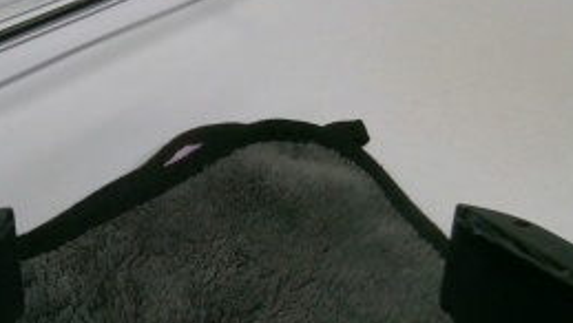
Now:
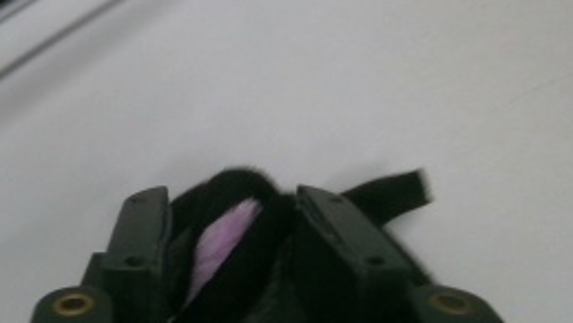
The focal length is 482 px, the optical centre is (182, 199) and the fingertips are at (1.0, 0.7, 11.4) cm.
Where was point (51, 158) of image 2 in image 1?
[100, 105]
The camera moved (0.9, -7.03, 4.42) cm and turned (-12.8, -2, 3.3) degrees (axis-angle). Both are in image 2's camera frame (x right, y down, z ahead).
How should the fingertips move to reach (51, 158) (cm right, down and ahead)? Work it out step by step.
Match in image 1: (100, 105)
Lens distortion: small
Corrected for the turn = (100, 105) rotated by (12.8, 2, -3.3) degrees = (103, -8)
Disparity in y = -8 - 158 = -166 px
Pixels from centre = -8 - 199 = -207 px
Depth = (focal length × move down - pixels from centre × move ahead) / disparity = (482 × (-7.03) - (-207) × 4.42) / (-166) = (-3388.46 - (-914.94)) / (-166) = -2473.52 / (-166) = 14.9 cm
Right of the camera = (x - centre x) × depth / focal length = (51 - 182) × 14.9 / 482 = -4.0 cm
Down from the camera = (y - centre y) × depth / focal length = (158 - 199) × 14.9 / 482 = -1.3 cm
Offset = (right, down, depth) - fingertips = (-4.0, -1.3, 14.9) - (1.0, 0.7, 11.4) = (-5.0, -2.0, 3.5) cm
Would the fingertips close on that exact spot? no
